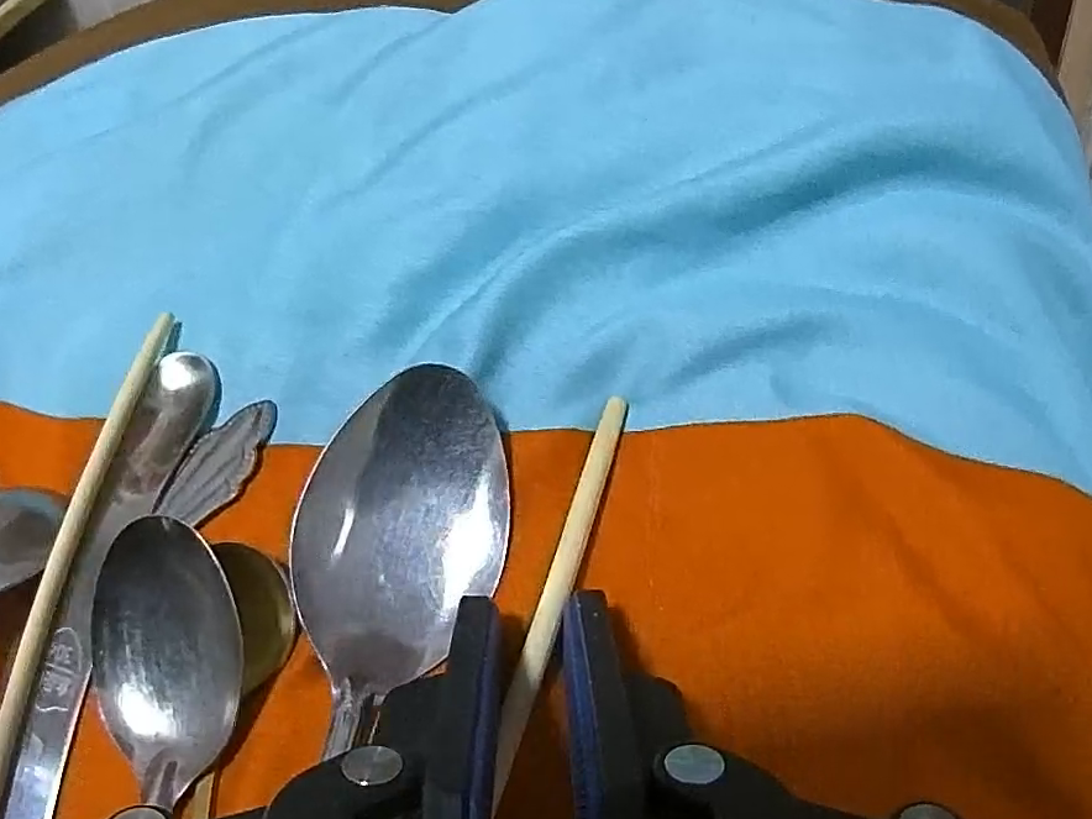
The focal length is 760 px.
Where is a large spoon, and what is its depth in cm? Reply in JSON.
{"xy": [402, 516], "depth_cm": 12.7}
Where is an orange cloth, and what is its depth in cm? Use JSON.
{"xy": [882, 617], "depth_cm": 11.2}
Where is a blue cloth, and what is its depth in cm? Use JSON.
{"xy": [703, 199], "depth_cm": 15.6}
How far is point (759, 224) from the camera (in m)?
0.154
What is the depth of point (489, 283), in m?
0.158
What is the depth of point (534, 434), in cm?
14.3
